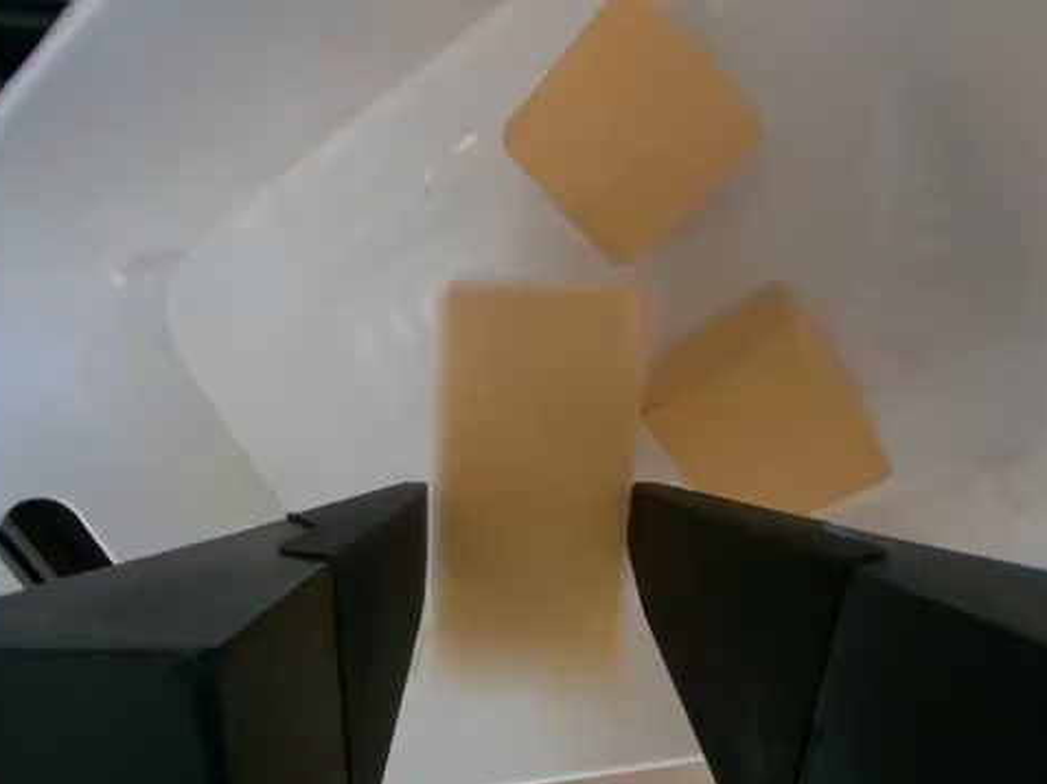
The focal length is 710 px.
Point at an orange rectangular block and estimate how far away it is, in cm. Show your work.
Location: (631, 132)
Edge pixels: (563, 58), (701, 201)
Apparent size = sqrt((701 - 563)**2 + (201 - 58)**2) = 199 px
Actual size ~ 3.3 cm
Distance = focal length * actual size / apparent size = 710 * 3.3 / 199 = 11.8 cm
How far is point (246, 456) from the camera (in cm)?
19.6
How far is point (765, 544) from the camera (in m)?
0.071
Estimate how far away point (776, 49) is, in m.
0.124
